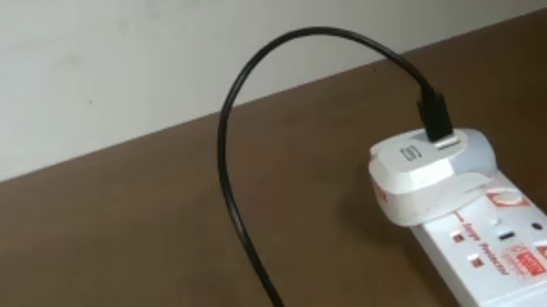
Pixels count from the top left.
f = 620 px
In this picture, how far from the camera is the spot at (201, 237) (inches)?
approximately 17.5 in
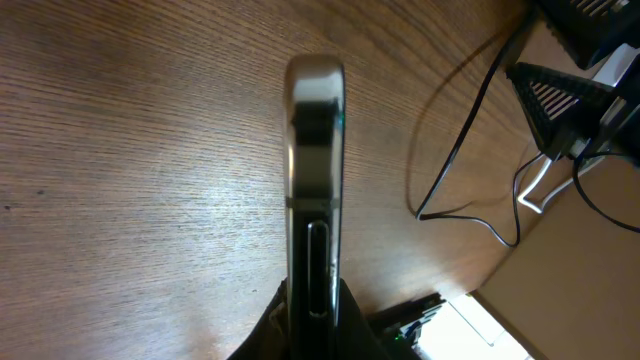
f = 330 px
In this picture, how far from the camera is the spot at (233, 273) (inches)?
approximately 9.1 in
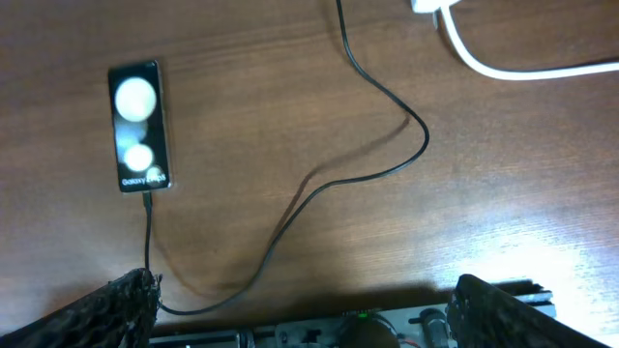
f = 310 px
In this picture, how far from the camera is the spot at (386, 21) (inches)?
approximately 14.6 in
